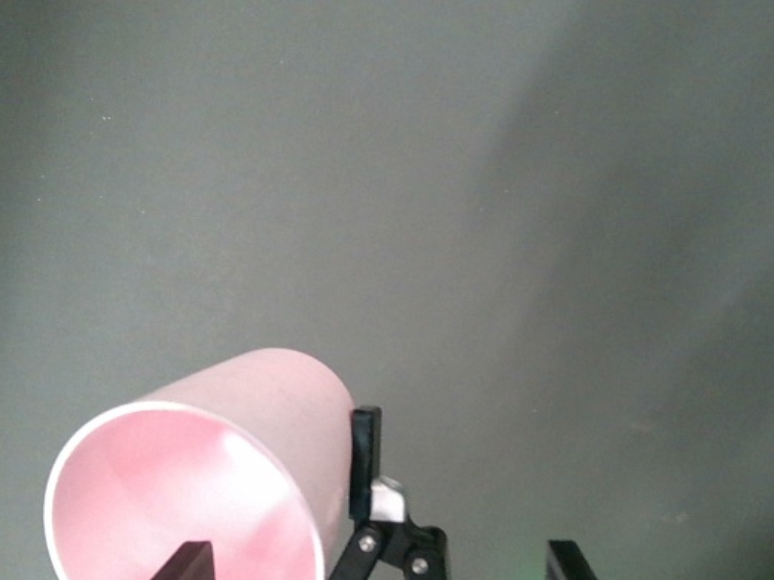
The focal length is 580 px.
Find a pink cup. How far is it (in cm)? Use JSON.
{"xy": [232, 457], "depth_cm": 22.6}
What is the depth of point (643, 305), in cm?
56.4
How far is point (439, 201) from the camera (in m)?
0.520
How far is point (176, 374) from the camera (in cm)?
59.4
